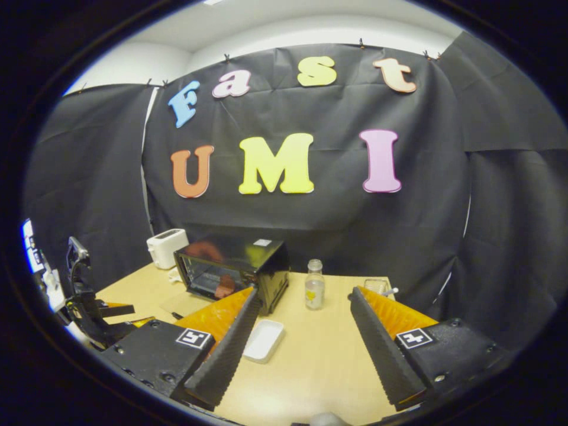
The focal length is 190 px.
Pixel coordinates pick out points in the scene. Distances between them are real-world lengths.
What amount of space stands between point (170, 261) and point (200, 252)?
1.283ft

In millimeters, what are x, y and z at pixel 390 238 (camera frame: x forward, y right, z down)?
(727, 462, 125)

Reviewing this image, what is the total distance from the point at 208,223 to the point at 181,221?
0.765 ft

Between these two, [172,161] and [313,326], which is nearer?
[313,326]

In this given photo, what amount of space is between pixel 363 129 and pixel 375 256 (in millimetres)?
639

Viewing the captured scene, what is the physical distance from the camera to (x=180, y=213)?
1.054 meters

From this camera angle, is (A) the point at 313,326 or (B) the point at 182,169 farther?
(B) the point at 182,169

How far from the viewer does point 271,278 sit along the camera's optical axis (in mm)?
533

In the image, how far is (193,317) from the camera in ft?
0.301

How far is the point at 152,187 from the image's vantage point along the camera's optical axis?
3.593 ft

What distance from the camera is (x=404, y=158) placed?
64.2 centimetres

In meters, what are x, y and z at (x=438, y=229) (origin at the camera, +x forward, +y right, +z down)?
(0.634, 0.675, 0.077)

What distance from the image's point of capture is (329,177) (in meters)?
0.773

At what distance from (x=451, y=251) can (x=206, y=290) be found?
1.070 meters

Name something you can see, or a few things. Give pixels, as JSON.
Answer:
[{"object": "oven", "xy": [232, 269]}]

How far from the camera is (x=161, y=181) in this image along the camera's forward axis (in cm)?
106.2

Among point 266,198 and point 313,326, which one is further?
point 266,198

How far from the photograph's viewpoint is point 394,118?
619mm
